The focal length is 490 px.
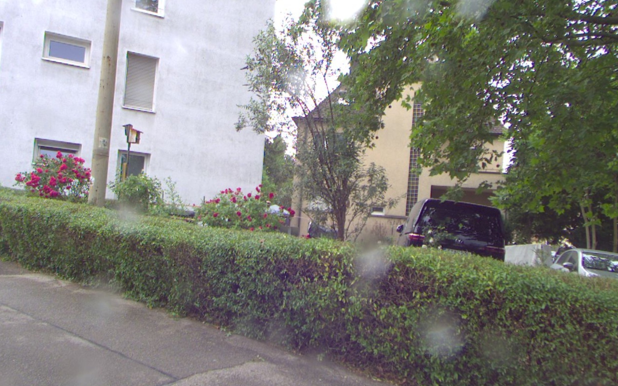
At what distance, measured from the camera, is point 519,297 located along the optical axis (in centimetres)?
357

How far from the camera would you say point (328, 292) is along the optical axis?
14.5 ft

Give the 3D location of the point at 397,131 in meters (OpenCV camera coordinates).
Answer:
(4.72, -3.14, 26.94)

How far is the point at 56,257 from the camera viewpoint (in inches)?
278

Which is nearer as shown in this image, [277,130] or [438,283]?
[438,283]

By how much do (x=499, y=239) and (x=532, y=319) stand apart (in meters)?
6.17

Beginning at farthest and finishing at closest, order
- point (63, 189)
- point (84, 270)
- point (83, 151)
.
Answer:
point (83, 151), point (63, 189), point (84, 270)

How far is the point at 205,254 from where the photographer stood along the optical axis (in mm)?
5266

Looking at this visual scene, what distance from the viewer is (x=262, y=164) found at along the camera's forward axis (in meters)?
15.5

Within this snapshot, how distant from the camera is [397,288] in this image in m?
4.16

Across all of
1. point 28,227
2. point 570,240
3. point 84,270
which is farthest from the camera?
point 570,240

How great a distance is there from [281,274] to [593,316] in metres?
2.59

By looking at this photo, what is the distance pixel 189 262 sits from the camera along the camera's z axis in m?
5.36

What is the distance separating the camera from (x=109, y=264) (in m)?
6.30

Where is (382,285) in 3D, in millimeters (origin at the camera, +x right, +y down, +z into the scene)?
(635, 769, 4280)

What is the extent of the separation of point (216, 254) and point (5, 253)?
5351 mm

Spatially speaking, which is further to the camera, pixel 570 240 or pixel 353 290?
pixel 570 240

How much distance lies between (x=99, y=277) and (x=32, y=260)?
1880mm

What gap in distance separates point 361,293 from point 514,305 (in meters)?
1.20

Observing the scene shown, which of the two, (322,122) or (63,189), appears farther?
(63,189)

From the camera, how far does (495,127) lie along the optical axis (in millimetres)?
8200

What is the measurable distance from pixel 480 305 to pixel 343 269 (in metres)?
1.20

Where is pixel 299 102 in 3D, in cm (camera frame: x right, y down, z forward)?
(-13, -112, 646)
